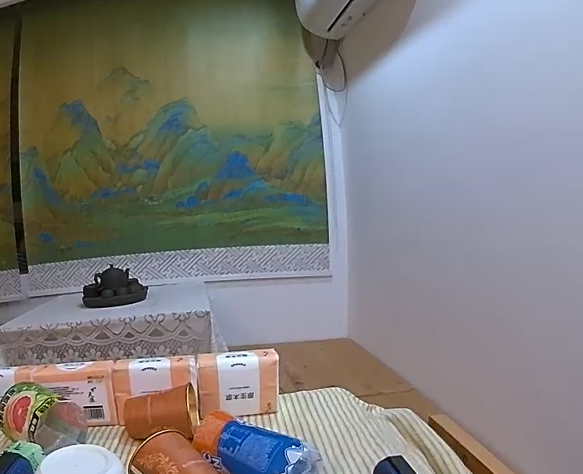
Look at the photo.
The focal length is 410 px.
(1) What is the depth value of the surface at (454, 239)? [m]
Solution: I'd say 1.19 meters.
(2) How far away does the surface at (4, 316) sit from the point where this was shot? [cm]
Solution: The surface at (4, 316) sits about 159 centimeters away.
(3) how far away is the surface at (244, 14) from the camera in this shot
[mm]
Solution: That's 1915 millimeters.
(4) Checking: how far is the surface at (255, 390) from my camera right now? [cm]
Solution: Depth: 52 centimeters.
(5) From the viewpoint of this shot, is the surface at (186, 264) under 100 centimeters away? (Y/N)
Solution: N
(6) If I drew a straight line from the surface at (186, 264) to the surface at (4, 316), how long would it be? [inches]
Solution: Around 38 inches, point to point.
